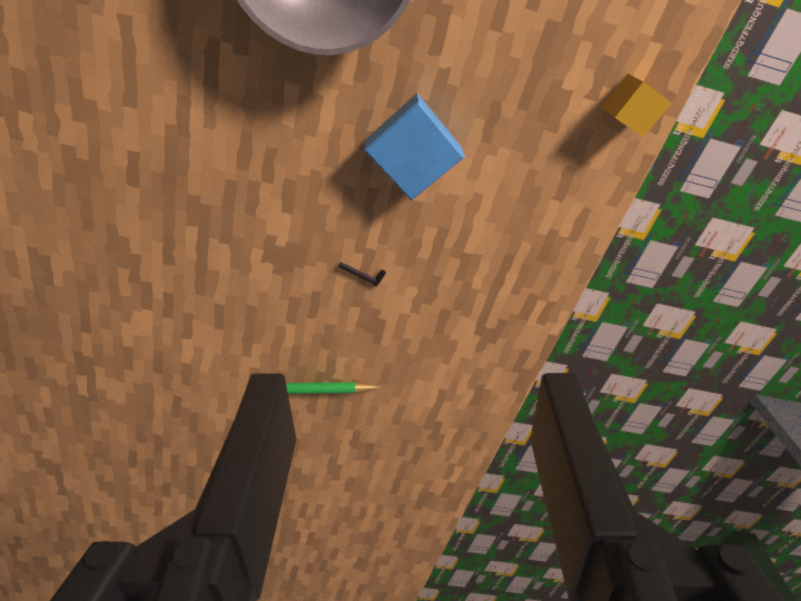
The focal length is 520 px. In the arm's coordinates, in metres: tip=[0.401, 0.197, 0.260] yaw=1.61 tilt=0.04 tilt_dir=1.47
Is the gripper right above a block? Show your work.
Block: pixel (414, 147)
Going straight down, the gripper lands at: (396, 136)
Gap right in the image: about 0.011 m
Gap up in the image: about -0.007 m
Image right, in the arm's axes = (cos(yaw), sin(yaw)) = (cos(1.61), sin(1.61)) = (-0.039, 0.999)
Image up, in the arm's axes = (-sin(yaw), cos(yaw)) = (-0.999, -0.039)
Move = gap right * image right + gap up * image up = 0.011 * (-0.039, 0.999) + (-0.007) * (-0.999, -0.039) = (0.007, 0.011) m
Goal = tip + move = (0.401, 0.197) + (0.007, 0.011) = (0.408, 0.208) m
Length of the move = sqrt(0.007^2 + 0.011^2) = 0.013 m
Lined up (within 0.02 m)? 0.013 < 0.02, so yes
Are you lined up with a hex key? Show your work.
Hex key: pixel (364, 275)
Going straight down, the gripper lands at: (396, 136)
Gap right in the image: about -0.026 m
Gap up in the image: about -0.111 m
Image right, in the arm's axes = (cos(yaw), sin(yaw)) = (cos(1.61), sin(1.61)) = (-0.039, 0.999)
Image up, in the arm's axes = (-sin(yaw), cos(yaw)) = (-0.999, -0.039)
Move = gap right * image right + gap up * image up = -0.026 * (-0.039, 0.999) + (-0.111) * (-0.999, -0.039) = (0.112, -0.022) m
Goal = tip + move = (0.401, 0.197) + (0.112, -0.022) = (0.513, 0.175) m
Length of the move = sqrt(0.112^2 + (-0.022)^2) = 0.114 m
Lined up (within 0.02 m)? 0.114 >= 0.02, so no
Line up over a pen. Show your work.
Pen: pixel (327, 387)
Going straight down, the gripper lands at: (396, 136)
Gap right in the image: about -0.065 m
Gap up in the image: about -0.224 m
Image right, in the arm's axes = (cos(yaw), sin(yaw)) = (cos(1.61), sin(1.61)) = (-0.039, 0.999)
Image up, in the arm's axes = (-sin(yaw), cos(yaw)) = (-0.999, -0.039)
Move = gap right * image right + gap up * image up = -0.065 * (-0.039, 0.999) + (-0.224) * (-0.999, -0.039) = (0.226, -0.056) m
Goal = tip + move = (0.401, 0.197) + (0.226, -0.056) = (0.627, 0.141) m
Length of the move = sqrt(0.226^2 + (-0.056)^2) = 0.233 m
Already lined up (within 0.02 m)? 0.233 >= 0.02, so no
